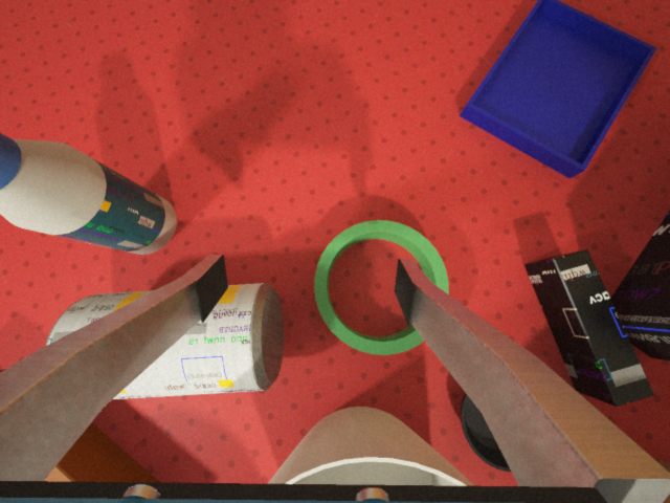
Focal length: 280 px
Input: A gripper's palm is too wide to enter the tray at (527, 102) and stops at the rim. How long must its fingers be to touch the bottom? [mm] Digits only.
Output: 11
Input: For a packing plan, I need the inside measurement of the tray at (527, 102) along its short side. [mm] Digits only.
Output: 96
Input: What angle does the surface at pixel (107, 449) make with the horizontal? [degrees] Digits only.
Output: 90
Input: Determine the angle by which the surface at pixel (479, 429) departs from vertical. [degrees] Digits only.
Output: 90
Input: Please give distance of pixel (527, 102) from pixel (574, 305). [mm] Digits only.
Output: 172
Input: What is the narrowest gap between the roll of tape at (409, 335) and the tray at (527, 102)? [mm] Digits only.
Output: 116
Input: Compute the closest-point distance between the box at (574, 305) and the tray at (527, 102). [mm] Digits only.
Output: 67
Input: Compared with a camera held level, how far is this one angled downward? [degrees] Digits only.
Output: 80
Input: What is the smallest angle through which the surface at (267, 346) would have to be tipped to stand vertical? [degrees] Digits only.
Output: 0
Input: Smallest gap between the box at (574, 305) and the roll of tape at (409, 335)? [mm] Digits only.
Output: 69
